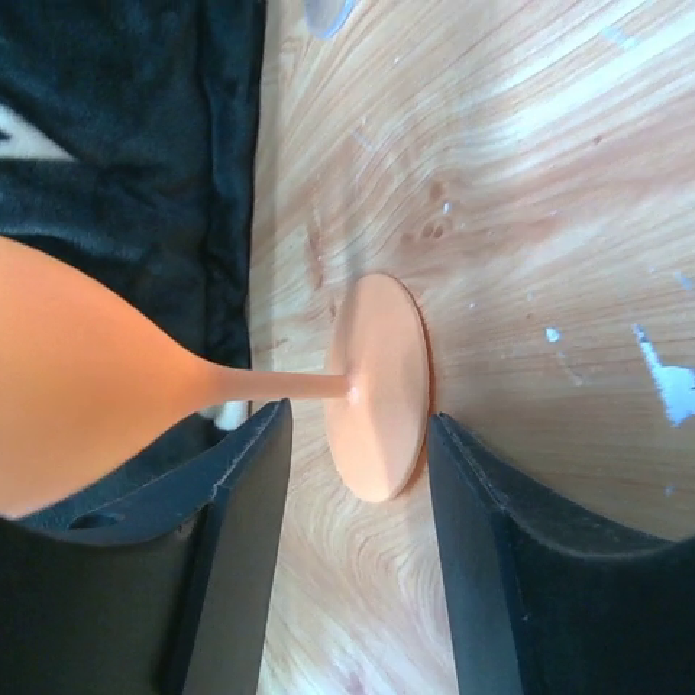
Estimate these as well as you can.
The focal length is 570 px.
How far does the black blanket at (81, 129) sit to either side of the jaws?
A: 131 millimetres to the right
B: 131 millimetres to the left
Answer:
B
Camera-to-black blanket range?
A: 1210 millimetres
B: 432 millimetres
C: 723 millimetres
D: 258 millimetres
Answer:
D
